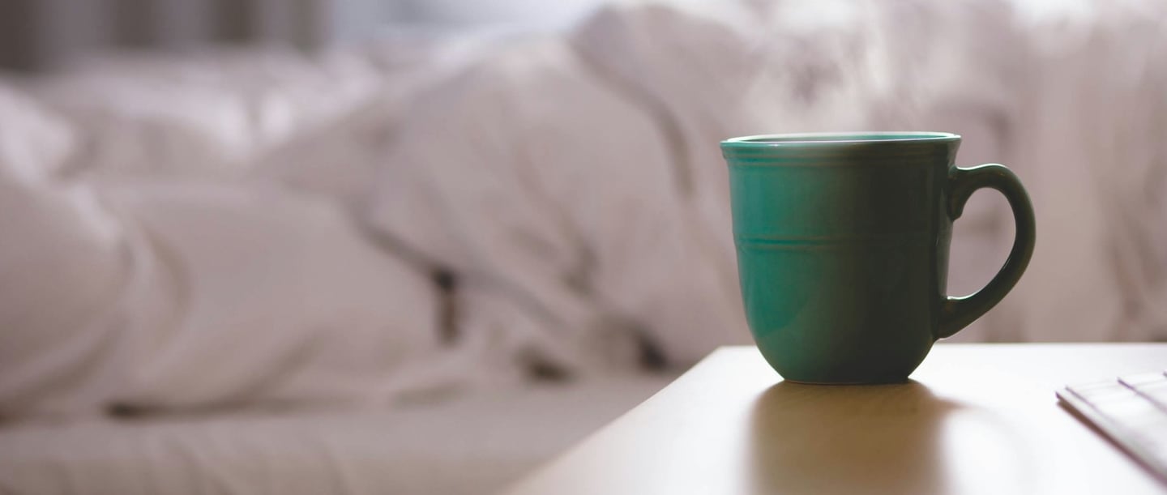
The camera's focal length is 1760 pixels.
Query: open gripper how much for the mug handle? Answer in a sentence.
Result: A grasp on the mug handle requires a jaw opening of about 0.034 meters.
Query: To grasp the green mug at (857, 249), what opening width is needed? Answer in a sentence.
Result: The span of the green mug at (857, 249) from edge to edge is 0.114 meters.
Query: Longest visible extent of the mug rim? Answer in a sentence.
Result: The span of the mug rim along its longest direction is 0.096 meters.
Query: Estimate the distance from the camera to the mug rim. Answer in a sentence.
Result: In camera coordinates, the mug rim has a depth of 0.704 meters.
Query: How long is the mug base physically? Answer in a sentence.
Result: The span of the mug base along its longest direction is 0.048 meters.
